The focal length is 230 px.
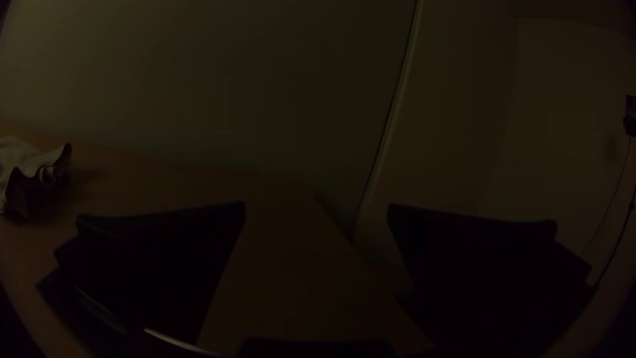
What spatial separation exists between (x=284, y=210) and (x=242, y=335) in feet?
0.90

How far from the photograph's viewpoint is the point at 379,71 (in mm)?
661

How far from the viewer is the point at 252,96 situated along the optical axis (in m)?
0.55

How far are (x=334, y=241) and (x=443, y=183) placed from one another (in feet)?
2.38

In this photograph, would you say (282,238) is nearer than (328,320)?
No

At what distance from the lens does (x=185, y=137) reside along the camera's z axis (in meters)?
0.51

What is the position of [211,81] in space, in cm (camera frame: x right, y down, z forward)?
(-25.8, -17.1, 49.5)

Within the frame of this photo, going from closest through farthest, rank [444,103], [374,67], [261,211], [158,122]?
[261,211] < [158,122] < [374,67] < [444,103]

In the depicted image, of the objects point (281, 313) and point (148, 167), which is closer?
point (281, 313)

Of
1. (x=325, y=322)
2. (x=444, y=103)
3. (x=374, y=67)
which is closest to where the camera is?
(x=325, y=322)

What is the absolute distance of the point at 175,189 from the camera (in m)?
0.36

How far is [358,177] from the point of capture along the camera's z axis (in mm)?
739

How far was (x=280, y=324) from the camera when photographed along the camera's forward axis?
174 mm

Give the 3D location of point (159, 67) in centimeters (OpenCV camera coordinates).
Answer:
(-38.5, -20.4, 43.2)

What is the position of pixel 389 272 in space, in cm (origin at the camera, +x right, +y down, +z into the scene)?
(35.3, 58.8, 95.0)

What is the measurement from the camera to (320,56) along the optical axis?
0.58m

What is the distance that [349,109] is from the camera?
65.9cm

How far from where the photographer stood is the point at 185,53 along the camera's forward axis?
44.9 cm

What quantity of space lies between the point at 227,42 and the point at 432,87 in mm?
670

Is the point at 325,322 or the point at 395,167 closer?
the point at 325,322

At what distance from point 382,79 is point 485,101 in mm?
634

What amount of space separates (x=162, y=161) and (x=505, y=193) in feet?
5.19

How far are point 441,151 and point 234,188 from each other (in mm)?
757
